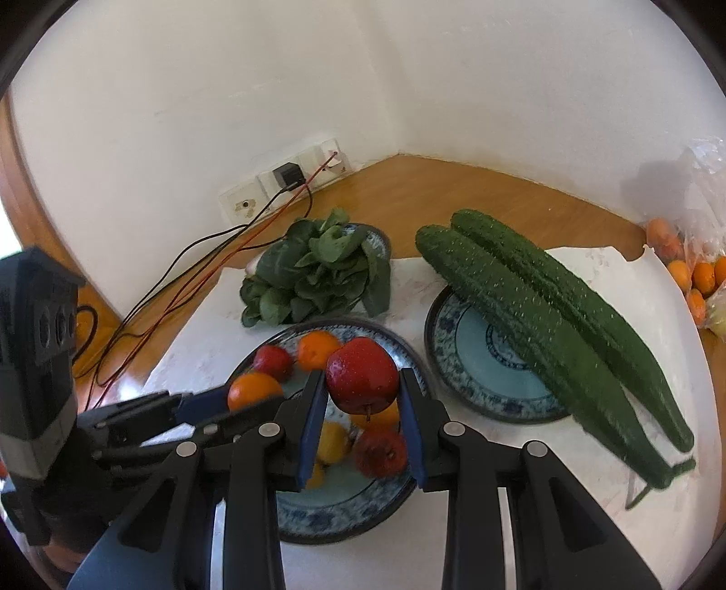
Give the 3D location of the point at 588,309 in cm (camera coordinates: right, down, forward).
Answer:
(13.9, 0.3, 13.2)

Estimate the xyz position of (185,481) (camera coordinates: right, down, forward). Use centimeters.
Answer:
(-4.7, 4.6, 5.1)

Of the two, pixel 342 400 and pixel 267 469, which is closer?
pixel 267 469

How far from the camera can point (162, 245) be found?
438 mm

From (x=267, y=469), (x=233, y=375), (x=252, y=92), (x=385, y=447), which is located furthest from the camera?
(x=252, y=92)

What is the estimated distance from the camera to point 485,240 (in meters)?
0.215

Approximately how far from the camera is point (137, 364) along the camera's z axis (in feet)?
1.053

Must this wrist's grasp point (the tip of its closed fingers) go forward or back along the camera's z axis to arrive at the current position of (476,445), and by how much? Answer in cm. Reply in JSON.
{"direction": "back", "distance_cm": 6.1}

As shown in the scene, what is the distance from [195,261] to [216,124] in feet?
0.914

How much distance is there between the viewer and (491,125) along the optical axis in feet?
1.169

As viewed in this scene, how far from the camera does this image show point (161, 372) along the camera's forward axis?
28.2cm

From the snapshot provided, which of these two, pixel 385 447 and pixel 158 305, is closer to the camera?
pixel 385 447

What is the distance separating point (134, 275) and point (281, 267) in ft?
1.439

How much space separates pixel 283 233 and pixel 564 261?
409mm

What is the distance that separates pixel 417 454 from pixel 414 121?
611 mm

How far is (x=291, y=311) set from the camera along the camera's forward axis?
244mm

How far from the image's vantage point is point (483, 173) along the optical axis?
0.418 m

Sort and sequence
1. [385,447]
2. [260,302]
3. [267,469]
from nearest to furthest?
1. [267,469]
2. [385,447]
3. [260,302]

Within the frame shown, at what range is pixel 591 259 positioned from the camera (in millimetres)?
200

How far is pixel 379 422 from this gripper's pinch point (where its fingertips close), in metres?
0.038

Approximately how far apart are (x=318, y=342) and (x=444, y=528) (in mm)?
151

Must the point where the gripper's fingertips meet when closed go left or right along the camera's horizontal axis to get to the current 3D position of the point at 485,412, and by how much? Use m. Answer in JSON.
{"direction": "right", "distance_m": 0.073}

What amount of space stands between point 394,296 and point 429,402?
17.8 centimetres

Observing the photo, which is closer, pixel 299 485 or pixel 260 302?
pixel 299 485

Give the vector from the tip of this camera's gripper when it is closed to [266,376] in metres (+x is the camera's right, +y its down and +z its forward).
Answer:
(-0.057, 0.004, 0.020)

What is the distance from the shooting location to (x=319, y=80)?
433 mm

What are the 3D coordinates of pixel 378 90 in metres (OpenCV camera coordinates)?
(0.032, -0.490, 0.502)
